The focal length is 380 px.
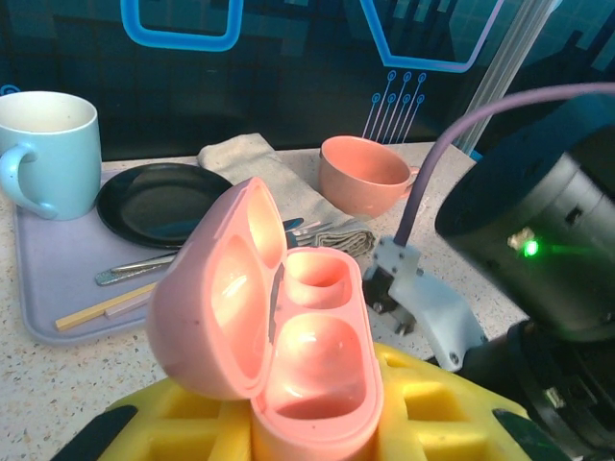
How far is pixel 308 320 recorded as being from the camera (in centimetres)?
7.3

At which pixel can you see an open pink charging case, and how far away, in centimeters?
(288, 355), 6.9 centimeters

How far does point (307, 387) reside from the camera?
6.5cm

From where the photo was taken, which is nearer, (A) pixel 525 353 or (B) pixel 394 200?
(A) pixel 525 353

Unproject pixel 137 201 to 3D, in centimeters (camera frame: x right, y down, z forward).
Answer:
(-18.4, -3.1, 40.5)

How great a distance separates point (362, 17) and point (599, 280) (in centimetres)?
52.1

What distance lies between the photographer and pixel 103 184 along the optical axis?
42.9cm

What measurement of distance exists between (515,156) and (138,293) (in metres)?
0.30

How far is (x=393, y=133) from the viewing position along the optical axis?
0.71m

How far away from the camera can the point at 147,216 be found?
1.293ft

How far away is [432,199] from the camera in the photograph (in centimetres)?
58.9

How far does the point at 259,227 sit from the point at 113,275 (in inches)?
11.87

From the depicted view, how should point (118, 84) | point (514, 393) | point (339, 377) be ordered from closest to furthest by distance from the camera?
point (339, 377) → point (514, 393) → point (118, 84)

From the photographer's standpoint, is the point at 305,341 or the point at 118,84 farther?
the point at 118,84

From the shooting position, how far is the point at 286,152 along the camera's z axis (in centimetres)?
59.2

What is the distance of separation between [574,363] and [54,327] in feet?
1.10

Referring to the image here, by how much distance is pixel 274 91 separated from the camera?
1.748 ft

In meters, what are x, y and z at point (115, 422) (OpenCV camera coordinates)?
(-0.032, 0.032, 0.061)
